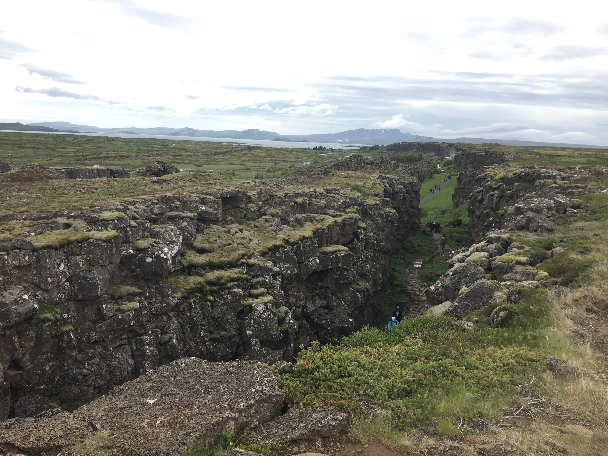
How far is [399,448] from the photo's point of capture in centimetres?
926

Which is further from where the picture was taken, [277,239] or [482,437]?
[277,239]

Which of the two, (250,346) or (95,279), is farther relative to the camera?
(250,346)

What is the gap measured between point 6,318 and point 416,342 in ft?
57.9

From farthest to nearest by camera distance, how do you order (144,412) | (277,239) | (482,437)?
(277,239)
(144,412)
(482,437)

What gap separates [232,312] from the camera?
24500mm

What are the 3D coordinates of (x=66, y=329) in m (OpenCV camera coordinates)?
(-11.92, 5.09, 18.66)

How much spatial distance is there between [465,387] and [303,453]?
5568 millimetres

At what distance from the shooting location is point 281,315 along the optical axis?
25812mm

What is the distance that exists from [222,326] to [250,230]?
10.9m

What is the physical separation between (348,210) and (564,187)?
29418 mm

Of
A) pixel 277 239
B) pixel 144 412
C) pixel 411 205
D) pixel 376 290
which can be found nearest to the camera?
pixel 144 412

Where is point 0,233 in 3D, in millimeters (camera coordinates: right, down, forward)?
(-15697, 277, 19234)

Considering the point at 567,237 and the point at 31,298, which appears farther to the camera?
the point at 567,237

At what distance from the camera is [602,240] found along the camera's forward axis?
26094 millimetres

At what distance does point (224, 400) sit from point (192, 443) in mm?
1800

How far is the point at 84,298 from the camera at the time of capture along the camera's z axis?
19734 mm

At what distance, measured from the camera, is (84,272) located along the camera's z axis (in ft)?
65.4

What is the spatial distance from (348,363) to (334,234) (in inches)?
975

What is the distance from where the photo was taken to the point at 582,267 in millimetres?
20797

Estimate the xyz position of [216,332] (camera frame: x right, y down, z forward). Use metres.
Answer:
(-5.63, 6.71, 23.88)

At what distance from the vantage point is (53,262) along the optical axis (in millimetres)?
19016

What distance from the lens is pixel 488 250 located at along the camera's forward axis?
1113 inches
